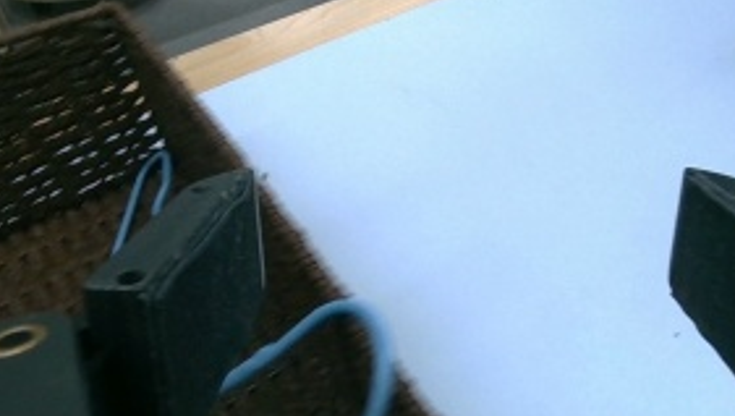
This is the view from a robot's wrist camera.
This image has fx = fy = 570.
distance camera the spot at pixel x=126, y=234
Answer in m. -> 0.355 m
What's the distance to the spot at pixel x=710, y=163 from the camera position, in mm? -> 368 mm
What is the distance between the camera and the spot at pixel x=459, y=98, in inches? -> 16.9 in
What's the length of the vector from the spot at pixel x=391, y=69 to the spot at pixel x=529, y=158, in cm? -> 14.4 cm
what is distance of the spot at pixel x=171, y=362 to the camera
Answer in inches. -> 2.7 in
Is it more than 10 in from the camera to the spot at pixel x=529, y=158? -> yep
